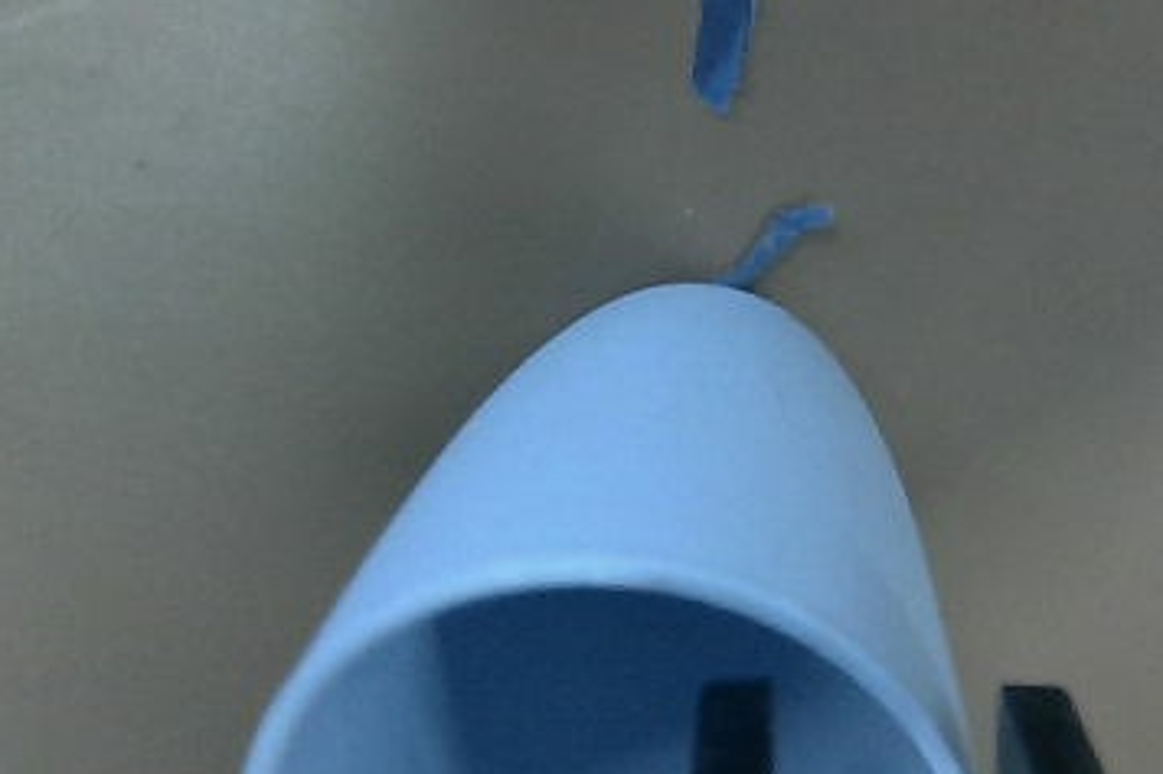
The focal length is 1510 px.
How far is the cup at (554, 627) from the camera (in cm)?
16.1
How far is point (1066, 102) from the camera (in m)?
0.241
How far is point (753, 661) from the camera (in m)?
0.243
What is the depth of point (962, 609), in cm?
26.8
